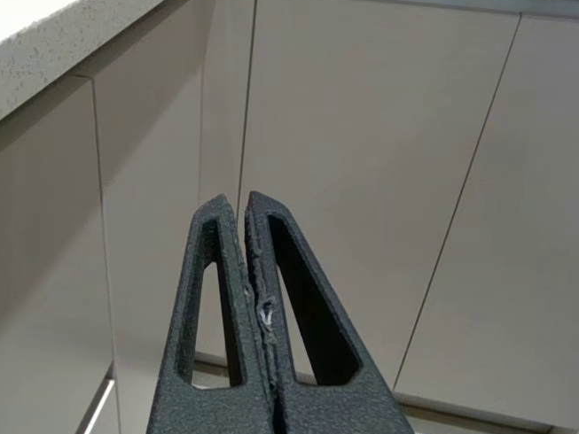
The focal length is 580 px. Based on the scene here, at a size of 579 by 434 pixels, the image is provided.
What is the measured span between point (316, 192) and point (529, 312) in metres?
0.386

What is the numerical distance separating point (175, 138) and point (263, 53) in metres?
0.184

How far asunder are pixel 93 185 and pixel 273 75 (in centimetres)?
38.9

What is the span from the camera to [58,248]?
0.411m

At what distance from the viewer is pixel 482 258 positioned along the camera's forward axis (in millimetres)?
906

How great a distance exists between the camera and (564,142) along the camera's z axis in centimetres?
79.2

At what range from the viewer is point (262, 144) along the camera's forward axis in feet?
2.764

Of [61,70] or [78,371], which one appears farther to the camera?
[78,371]

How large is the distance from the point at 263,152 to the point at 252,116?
0.058 metres

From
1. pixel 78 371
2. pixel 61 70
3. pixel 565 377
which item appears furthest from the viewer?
pixel 565 377

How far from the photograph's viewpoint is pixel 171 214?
2.338ft

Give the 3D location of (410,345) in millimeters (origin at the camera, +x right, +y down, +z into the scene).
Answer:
(202, 223, 1026)

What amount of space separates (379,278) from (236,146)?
31.7 cm

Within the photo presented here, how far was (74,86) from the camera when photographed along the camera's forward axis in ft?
1.302

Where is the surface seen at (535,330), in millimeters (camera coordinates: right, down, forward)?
(381, 182, 971)

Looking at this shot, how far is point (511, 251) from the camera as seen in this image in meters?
0.894

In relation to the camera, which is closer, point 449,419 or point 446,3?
point 446,3

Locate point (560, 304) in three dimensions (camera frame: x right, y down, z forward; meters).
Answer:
(0.403, 0.134, 0.936)

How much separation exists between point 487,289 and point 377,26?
44.4 centimetres

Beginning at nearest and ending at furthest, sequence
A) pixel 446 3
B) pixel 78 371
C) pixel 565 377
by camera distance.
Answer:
pixel 78 371 < pixel 446 3 < pixel 565 377

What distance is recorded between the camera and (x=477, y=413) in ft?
3.762

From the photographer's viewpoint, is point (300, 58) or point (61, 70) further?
point (300, 58)

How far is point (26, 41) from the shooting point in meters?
0.279
